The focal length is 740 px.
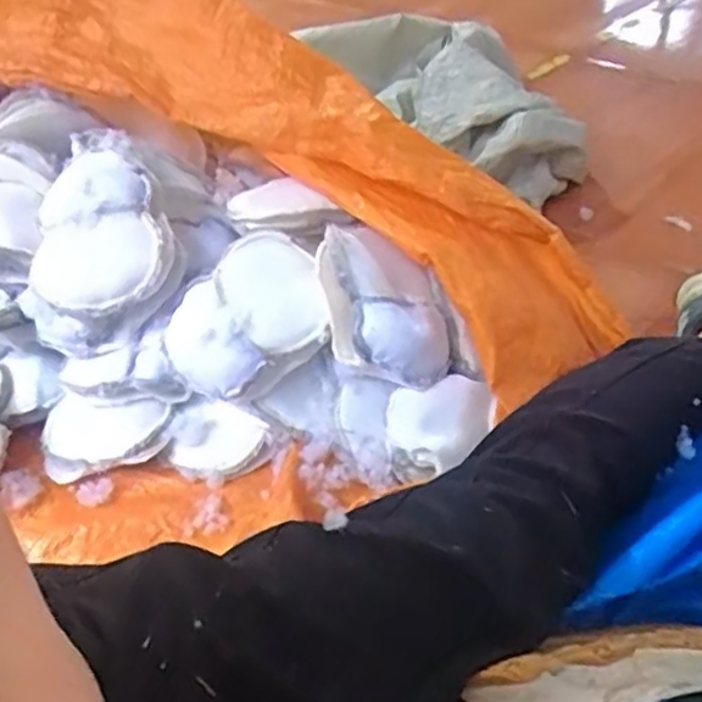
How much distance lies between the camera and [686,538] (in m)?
0.593

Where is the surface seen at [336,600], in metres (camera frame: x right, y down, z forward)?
(-0.009, 0.160, 0.475)

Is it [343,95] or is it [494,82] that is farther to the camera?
[494,82]

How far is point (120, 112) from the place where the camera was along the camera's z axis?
0.850 meters

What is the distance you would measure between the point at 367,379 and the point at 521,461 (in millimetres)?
227

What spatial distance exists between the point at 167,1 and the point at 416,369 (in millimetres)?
508

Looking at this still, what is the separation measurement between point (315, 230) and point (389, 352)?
180mm

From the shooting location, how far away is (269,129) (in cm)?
81.3

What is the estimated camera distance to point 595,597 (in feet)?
1.785

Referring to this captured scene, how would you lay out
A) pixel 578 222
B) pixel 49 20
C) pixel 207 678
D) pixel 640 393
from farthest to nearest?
1. pixel 578 222
2. pixel 49 20
3. pixel 640 393
4. pixel 207 678

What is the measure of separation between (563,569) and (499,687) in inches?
3.90

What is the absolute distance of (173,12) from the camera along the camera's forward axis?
32.99 inches

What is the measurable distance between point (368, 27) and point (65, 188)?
83.9cm

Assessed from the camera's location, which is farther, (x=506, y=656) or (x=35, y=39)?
(x=35, y=39)

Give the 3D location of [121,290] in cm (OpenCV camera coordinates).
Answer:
(-23.3, -6.1, 74.8)

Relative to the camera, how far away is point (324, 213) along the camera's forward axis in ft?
2.701

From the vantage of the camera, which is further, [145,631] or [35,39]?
[35,39]

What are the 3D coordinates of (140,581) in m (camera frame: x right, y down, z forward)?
(-0.136, 0.149, 0.478)

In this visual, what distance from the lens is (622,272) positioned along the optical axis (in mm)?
1055

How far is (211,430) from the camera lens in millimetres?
816

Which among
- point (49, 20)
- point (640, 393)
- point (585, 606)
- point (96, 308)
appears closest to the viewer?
point (585, 606)

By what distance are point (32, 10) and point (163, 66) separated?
0.165 metres

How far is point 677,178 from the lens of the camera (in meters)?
1.174
